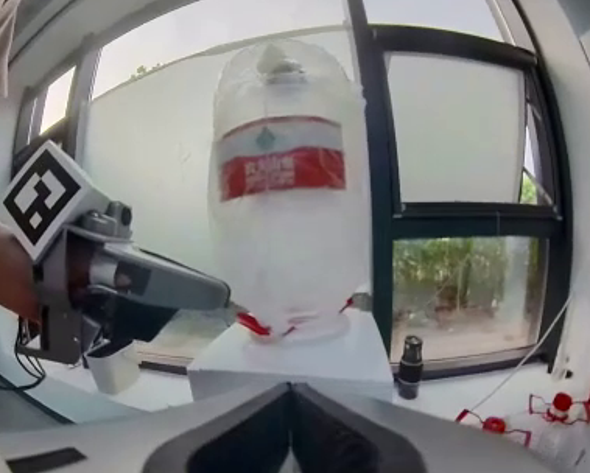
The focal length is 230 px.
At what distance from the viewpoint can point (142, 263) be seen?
0.513 ft

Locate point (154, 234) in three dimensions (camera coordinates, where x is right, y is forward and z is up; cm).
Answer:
(-70.4, 108.5, 2.5)

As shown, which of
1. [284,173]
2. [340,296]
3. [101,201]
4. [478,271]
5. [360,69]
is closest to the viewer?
[101,201]

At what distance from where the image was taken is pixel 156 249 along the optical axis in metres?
1.084

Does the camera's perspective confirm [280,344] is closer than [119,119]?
Yes

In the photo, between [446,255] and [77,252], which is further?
[446,255]

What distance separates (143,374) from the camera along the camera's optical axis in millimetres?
971

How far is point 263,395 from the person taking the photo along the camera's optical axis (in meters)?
0.089

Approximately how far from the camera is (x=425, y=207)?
0.828 metres

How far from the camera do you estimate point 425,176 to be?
35.95 inches

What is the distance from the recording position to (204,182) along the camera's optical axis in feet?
3.403

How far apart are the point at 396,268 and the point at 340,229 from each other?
76.7 cm

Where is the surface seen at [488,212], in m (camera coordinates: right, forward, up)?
(0.764, 0.787, 0.116)

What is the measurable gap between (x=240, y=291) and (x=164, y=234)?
0.929m

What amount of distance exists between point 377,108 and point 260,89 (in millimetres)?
698

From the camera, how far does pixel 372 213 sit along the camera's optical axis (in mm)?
850

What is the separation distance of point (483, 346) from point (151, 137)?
1998 millimetres

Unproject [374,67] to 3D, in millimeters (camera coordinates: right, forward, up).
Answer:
(311, 828, 682)

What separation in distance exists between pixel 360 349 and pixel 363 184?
0.834ft

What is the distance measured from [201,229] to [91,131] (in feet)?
3.532

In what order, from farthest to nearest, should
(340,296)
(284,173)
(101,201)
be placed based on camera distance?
1. (340,296)
2. (284,173)
3. (101,201)

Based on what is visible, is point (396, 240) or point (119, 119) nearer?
point (396, 240)

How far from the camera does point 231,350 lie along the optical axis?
1.122 feet
